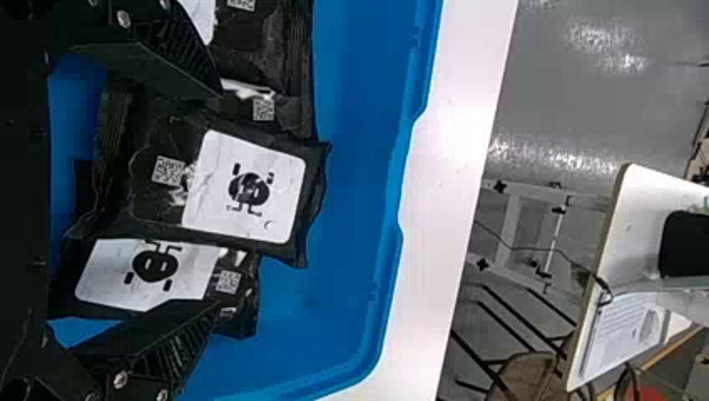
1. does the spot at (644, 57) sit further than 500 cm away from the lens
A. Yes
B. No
B
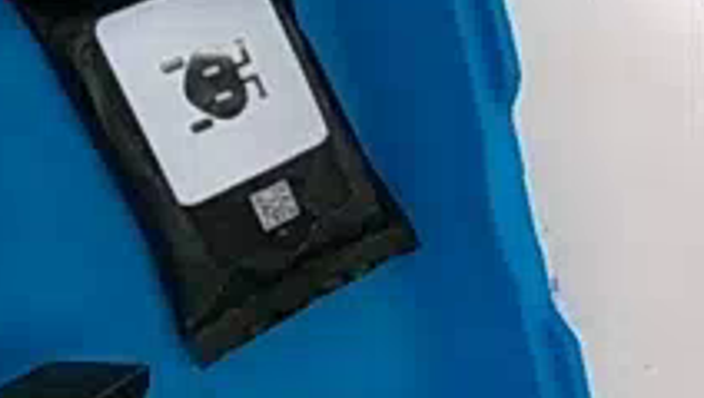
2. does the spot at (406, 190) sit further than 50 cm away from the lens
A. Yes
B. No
B
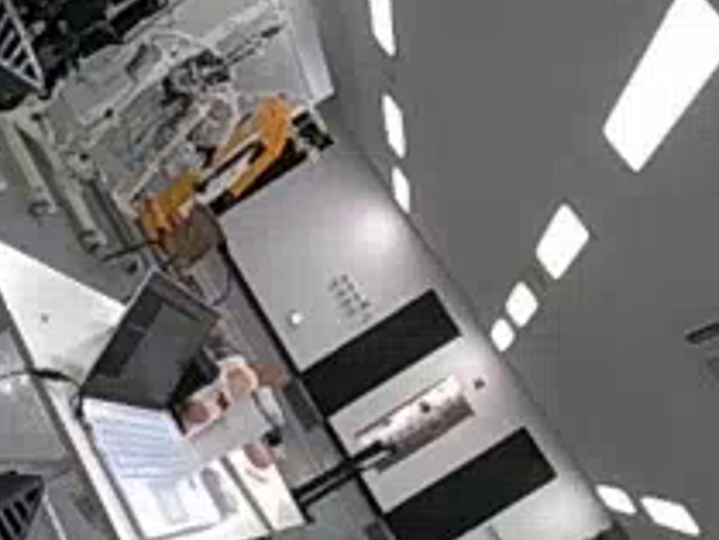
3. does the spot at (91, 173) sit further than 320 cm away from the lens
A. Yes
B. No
A
